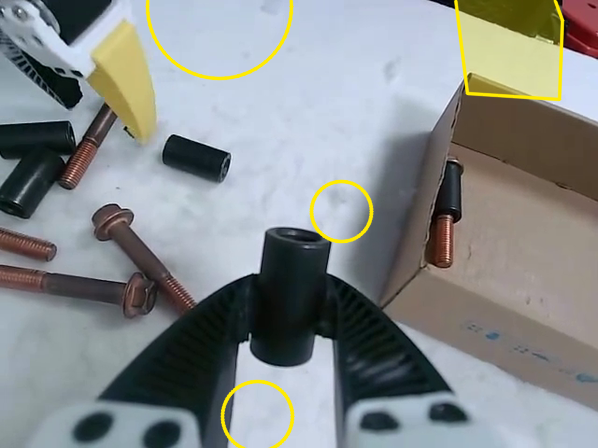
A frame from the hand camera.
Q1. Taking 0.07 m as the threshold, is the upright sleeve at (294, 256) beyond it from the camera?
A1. Yes

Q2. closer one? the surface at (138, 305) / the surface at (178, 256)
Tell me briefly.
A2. The surface at (138, 305) is closer to the camera.

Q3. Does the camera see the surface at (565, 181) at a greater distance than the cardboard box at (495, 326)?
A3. Yes

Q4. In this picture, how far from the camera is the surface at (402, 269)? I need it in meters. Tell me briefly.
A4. I'd say 0.200 m.

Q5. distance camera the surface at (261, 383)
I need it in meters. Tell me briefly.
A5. Approximately 0.184 m.

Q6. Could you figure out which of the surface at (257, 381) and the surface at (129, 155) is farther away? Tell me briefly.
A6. The surface at (129, 155).

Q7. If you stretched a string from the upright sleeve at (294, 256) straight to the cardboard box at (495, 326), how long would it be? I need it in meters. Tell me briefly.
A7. About 0.116 m.

